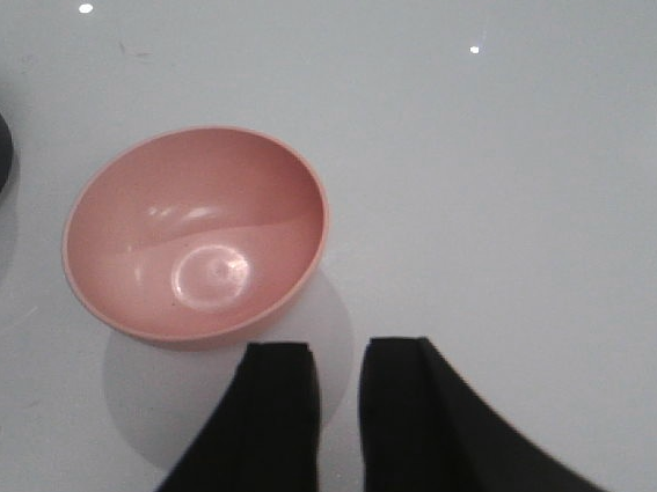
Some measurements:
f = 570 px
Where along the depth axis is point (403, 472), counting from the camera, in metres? 0.083
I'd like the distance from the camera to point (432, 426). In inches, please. 3.5
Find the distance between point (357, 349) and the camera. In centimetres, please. 31.5
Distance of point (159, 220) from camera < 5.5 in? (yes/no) No
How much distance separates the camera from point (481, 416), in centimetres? 8.6
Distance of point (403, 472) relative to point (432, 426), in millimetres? 10
